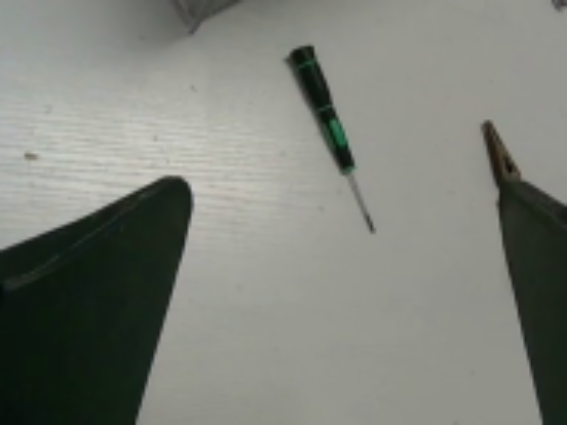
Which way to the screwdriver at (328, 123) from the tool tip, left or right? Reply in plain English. Looks like left.
